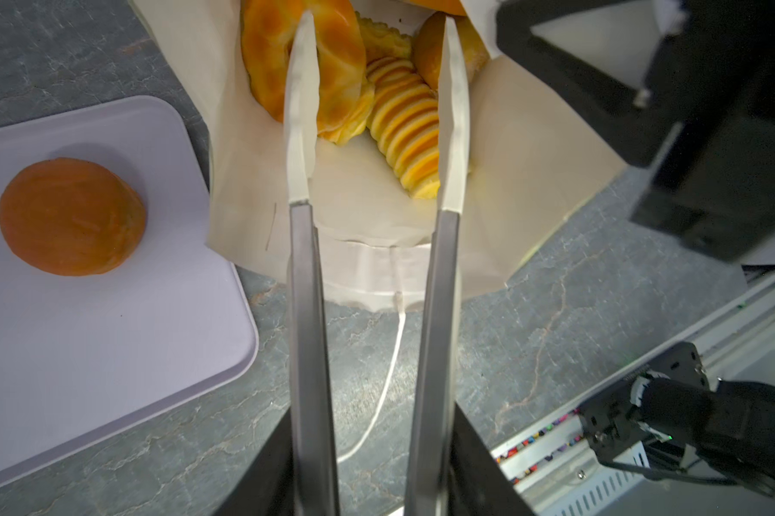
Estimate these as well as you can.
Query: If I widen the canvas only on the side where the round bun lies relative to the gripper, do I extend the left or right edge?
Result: Right.
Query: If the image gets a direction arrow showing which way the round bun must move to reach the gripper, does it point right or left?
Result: Left.
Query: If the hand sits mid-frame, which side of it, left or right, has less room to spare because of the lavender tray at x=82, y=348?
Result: Left.
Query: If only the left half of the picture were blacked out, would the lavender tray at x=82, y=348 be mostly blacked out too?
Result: Yes.
